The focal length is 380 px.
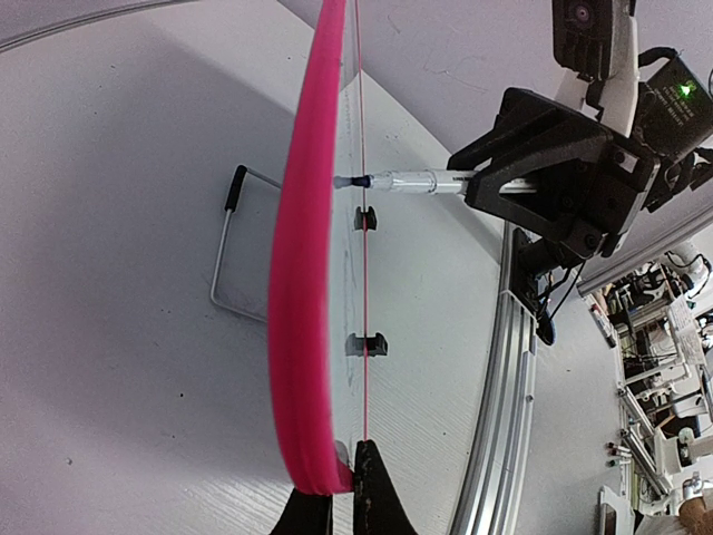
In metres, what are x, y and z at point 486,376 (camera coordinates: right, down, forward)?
(0.185, 0.153, 0.466)

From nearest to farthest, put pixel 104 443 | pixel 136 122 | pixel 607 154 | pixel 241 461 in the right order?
pixel 607 154, pixel 104 443, pixel 241 461, pixel 136 122

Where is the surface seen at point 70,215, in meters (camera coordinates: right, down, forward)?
(-0.226, -0.037, 0.252)

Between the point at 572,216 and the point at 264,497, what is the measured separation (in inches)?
10.96

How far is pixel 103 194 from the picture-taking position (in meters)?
0.279

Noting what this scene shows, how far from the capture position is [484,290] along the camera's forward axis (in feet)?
1.828

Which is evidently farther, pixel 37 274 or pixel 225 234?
pixel 225 234

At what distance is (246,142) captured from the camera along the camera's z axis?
0.412m

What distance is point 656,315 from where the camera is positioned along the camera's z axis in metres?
2.440

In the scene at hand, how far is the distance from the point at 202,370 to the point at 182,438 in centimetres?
5.5

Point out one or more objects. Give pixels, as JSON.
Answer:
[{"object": "wire stand", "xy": [222, 247]}]

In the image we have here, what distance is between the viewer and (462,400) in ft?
1.364

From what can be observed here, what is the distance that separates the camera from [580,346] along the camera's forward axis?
70.5 centimetres

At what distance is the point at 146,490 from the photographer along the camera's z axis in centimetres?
19.8

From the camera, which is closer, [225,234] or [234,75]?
[225,234]

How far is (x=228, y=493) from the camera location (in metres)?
0.230

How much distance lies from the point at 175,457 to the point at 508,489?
1.218 ft

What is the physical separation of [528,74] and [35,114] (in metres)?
0.774
